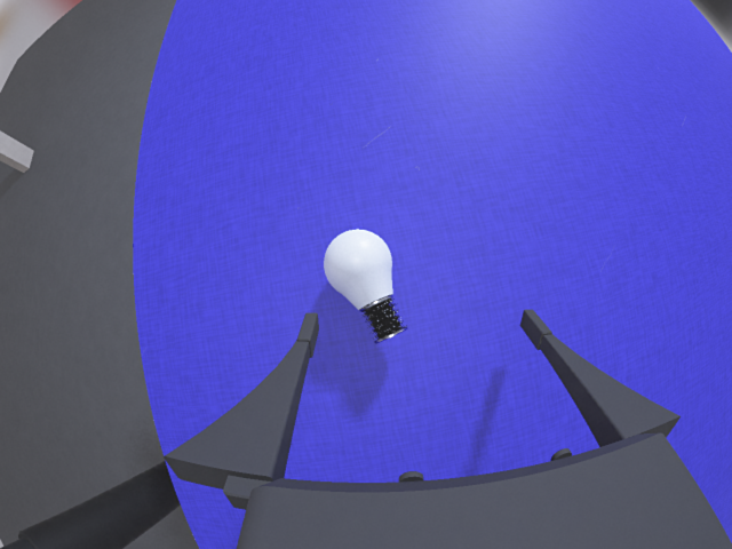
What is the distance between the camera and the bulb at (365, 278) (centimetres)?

I'd say 13.3 centimetres.

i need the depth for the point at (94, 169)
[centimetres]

Depth: 118.6 centimetres.

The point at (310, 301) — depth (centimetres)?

Around 16.1 centimetres.

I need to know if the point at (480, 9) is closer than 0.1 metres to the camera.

No

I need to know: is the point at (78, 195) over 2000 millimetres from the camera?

No

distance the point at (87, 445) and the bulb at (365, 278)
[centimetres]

Best guess: 177.0 centimetres.

